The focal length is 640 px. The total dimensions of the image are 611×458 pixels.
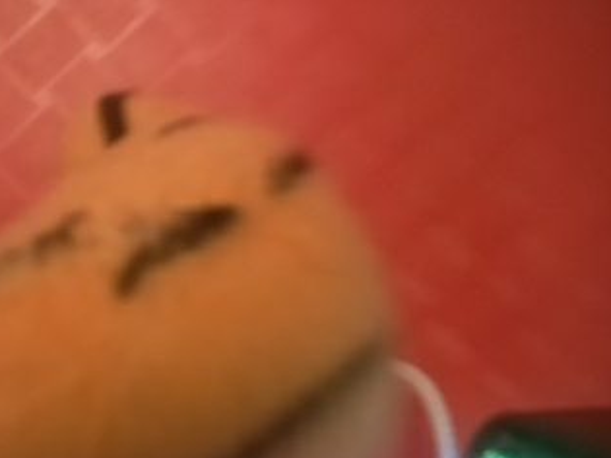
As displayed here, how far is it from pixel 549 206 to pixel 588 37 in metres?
0.025

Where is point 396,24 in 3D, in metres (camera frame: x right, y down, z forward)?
(0.012, -0.028, 0.090)

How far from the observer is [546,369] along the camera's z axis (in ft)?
0.294

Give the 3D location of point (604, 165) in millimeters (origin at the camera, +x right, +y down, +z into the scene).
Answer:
(42, -9, 94)

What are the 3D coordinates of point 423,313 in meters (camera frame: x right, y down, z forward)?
(0.016, 0.011, 0.087)

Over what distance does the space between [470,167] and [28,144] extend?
5.8 cm

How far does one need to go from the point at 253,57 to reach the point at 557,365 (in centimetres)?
5.9

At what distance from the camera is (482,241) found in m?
0.090

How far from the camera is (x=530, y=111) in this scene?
0.093 m

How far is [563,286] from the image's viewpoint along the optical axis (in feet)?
0.300

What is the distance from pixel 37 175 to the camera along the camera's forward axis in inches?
3.06

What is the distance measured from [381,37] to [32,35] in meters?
0.046

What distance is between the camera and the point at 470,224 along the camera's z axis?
0.294 ft

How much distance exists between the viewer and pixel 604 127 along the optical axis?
0.312 ft

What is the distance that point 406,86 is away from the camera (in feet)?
0.294

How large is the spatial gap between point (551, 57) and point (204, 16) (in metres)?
0.049

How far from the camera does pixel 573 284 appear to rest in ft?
0.301
